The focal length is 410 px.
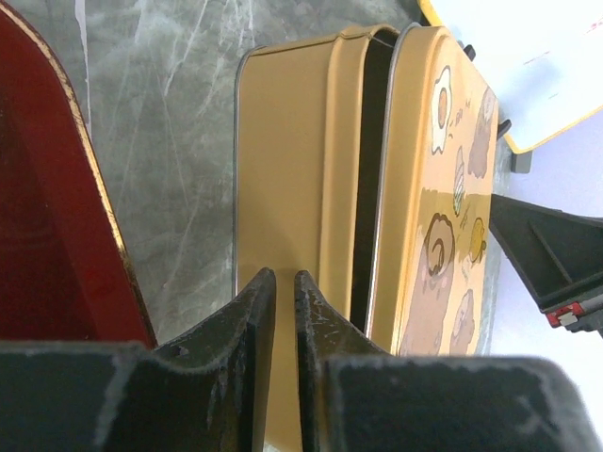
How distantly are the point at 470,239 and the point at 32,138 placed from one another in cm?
20.2

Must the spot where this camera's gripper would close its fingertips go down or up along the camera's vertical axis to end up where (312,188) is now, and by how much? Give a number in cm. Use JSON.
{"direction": "up", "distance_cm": 3.2}

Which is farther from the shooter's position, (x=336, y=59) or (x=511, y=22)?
(x=511, y=22)

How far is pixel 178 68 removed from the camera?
14.4cm

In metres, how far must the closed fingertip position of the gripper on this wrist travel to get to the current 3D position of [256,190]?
0.04

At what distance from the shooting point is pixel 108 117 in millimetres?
127

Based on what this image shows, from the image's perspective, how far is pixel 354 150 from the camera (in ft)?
0.44

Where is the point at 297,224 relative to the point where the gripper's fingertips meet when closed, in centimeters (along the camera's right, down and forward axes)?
(0.5, -1.9, 0.3)

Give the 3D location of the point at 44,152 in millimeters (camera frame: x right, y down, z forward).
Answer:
(-67, -19, 106)

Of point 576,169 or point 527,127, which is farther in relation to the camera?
point 576,169

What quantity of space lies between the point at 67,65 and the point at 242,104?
6.3cm

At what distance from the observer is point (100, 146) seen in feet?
0.41

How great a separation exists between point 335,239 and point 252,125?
5.7 cm

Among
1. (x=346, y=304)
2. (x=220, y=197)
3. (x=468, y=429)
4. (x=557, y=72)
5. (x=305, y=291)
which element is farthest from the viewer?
(x=557, y=72)

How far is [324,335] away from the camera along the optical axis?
0.09m

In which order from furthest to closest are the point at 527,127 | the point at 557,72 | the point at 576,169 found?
the point at 576,169 > the point at 527,127 > the point at 557,72

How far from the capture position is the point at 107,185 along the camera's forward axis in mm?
129

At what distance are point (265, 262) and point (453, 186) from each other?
0.09 meters

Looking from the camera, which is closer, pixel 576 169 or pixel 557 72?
pixel 557 72

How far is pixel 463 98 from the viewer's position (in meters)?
0.17

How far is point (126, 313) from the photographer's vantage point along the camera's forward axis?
0.12 meters

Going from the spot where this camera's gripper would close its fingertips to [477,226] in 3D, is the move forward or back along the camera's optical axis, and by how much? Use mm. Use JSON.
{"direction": "forward", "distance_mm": 85}

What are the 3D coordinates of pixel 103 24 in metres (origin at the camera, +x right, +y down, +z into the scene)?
(-0.060, -0.061, 0.122)

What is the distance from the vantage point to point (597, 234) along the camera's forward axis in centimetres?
25.3

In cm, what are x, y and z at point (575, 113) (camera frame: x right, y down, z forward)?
(30.3, -12.5, 44.6)

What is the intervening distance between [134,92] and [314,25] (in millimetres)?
106

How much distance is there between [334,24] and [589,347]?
2.053 ft
